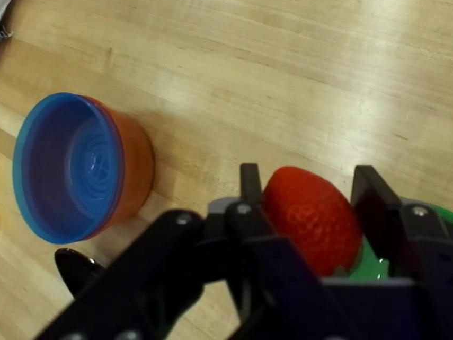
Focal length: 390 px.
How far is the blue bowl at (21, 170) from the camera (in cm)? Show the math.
Physical size ≈ 11.7 cm
Edge pixels: (68, 93), (68, 243)
Size in the image = 243 - 93 = 150 px
Depth = focal length * physical size / size in the image = 390 * 11.7 / 150 = 30.4 cm
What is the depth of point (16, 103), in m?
0.44
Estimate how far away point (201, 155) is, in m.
0.32
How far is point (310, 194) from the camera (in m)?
0.15
